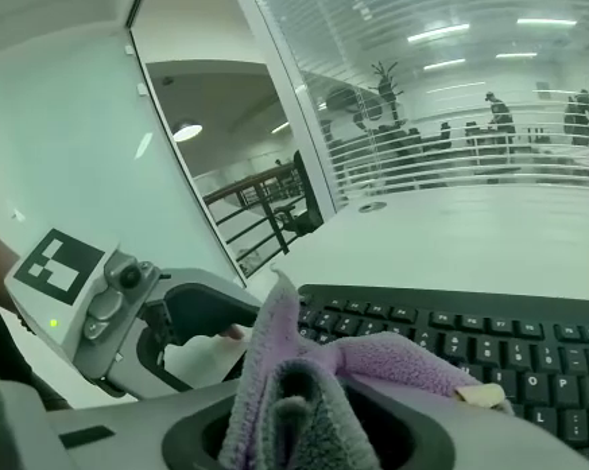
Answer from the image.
Operator: Find the depth of pixel (223, 138). (Unit: meters) Round it.
Robot: 3.1
Operator: Any idea how far pixel (244, 218) is from pixel (240, 105) in meters? Round it.
Robot: 2.0
Operator: So how far away from us is pixel (239, 166) in this picture in meters? Round it.
Robot: 3.3
